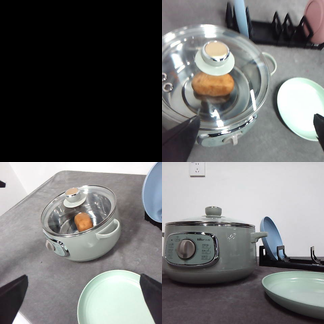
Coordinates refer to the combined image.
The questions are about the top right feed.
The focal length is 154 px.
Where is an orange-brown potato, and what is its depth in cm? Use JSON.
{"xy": [212, 84], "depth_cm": 34.1}
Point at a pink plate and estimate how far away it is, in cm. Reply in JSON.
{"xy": [320, 18], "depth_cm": 54.0}
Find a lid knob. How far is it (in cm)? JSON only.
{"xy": [216, 52], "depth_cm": 26.9}
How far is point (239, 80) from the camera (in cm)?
43.8
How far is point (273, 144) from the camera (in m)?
0.407
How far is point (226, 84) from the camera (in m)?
0.351
